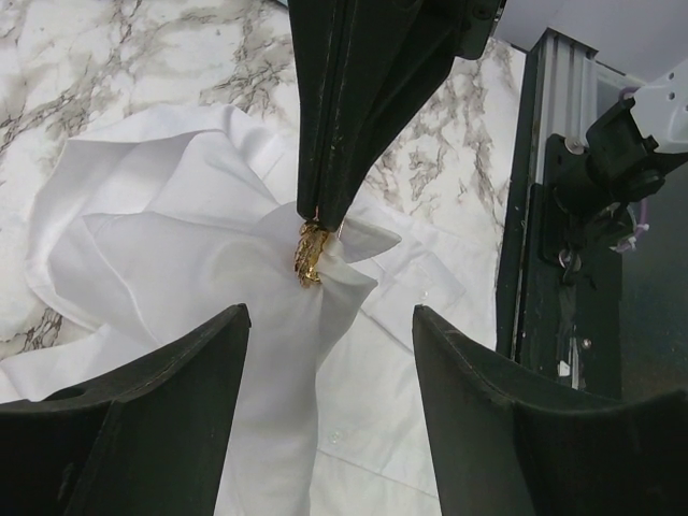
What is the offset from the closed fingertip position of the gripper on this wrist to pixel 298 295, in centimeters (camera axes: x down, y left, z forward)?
(-0.6, 1.3, 2.2)

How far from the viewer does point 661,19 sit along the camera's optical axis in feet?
1.99

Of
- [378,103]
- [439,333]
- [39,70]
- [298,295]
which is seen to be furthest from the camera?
[39,70]

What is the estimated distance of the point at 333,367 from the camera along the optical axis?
14.75 inches

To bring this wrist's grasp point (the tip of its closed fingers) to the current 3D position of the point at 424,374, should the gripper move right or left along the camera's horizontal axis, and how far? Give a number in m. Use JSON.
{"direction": "right", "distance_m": 0.030}

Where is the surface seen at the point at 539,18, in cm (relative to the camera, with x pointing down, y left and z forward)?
(-37.3, -29.4, 63.6)

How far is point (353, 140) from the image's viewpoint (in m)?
0.13

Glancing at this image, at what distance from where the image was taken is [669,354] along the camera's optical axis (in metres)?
0.48

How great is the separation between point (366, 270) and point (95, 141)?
26.0 cm

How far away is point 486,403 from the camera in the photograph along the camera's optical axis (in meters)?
0.07

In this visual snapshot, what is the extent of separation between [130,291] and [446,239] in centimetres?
33.4

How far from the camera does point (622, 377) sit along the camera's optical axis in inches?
17.93

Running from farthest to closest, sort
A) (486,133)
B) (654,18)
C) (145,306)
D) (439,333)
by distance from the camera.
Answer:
1. (654,18)
2. (486,133)
3. (145,306)
4. (439,333)

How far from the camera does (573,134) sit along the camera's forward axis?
0.59 m

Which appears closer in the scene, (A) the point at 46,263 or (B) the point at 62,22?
(A) the point at 46,263

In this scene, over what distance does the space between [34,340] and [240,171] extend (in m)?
0.21

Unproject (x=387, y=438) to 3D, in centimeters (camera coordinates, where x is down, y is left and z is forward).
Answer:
(15.2, -3.5, 36.4)

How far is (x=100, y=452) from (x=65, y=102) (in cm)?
45.4

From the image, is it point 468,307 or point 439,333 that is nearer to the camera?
point 439,333

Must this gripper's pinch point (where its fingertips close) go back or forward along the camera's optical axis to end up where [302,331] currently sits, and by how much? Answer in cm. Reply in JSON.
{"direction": "forward", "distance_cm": 2.5}

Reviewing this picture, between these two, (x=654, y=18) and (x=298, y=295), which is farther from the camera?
(x=654, y=18)

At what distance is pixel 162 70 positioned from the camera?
44.6 centimetres

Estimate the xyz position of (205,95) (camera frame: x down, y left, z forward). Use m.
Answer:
(-0.180, 0.151, 0.449)

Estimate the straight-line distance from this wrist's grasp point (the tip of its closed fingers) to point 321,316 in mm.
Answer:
28

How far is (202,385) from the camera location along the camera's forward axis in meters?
0.10

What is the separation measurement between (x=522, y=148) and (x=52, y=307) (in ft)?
1.81

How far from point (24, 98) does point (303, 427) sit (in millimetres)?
415
